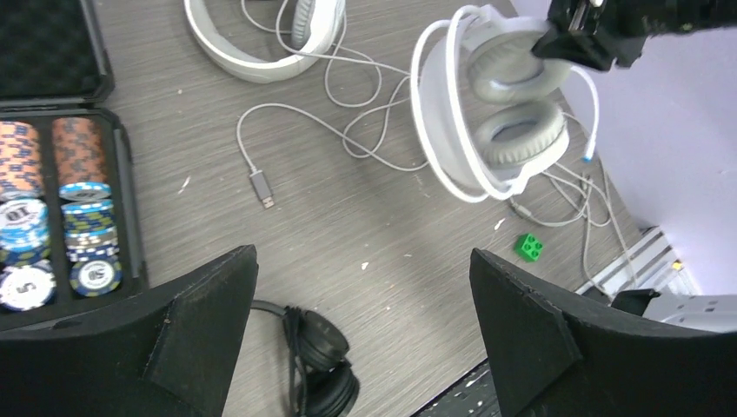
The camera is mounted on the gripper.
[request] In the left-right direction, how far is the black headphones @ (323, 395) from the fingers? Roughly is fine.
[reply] 4 centimetres left to line up with the black headphones @ (323, 395).
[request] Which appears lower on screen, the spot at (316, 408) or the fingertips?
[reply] In the image, the spot at (316, 408) appears lower than the fingertips.
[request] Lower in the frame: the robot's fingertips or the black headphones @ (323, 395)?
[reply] The black headphones @ (323, 395) is lower in the frame.
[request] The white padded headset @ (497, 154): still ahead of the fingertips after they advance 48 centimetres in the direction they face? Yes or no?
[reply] No
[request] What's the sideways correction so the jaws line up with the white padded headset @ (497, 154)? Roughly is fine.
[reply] 14 centimetres right or so.
